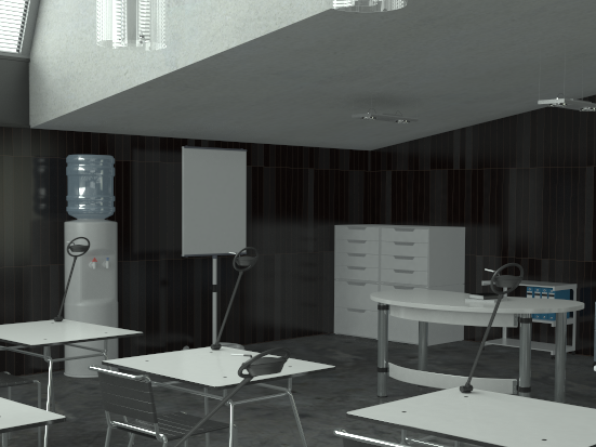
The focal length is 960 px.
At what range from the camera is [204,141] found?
9.06 meters

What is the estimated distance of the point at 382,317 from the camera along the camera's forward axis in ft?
22.6

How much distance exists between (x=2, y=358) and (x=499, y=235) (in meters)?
4.71

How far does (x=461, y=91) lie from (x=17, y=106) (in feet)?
11.7

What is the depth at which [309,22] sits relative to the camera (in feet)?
18.6

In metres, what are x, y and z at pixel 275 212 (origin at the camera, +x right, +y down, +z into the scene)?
(-0.22, -0.11, 9.68)

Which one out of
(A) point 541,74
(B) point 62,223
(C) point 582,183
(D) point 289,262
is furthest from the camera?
(D) point 289,262

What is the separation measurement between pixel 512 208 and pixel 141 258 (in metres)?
3.57

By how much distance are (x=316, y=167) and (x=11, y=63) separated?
11.2 feet

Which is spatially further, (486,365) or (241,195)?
(241,195)

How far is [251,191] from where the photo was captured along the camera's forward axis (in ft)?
31.0

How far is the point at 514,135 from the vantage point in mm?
9254

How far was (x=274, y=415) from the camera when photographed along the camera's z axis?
639 cm

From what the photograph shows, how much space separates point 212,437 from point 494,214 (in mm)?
4595

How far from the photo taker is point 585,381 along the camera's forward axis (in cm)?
747

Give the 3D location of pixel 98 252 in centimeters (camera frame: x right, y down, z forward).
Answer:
(-158, 23, 779)

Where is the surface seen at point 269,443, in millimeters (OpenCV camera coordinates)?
(-163, 1292, 5653)

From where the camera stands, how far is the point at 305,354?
889cm

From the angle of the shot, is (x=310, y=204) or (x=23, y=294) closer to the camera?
(x=23, y=294)

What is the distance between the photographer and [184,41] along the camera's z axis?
6.41 meters

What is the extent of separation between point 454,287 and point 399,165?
1547mm

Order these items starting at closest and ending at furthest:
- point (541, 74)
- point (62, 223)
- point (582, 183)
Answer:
point (541, 74) → point (62, 223) → point (582, 183)

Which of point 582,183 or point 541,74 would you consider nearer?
point 541,74
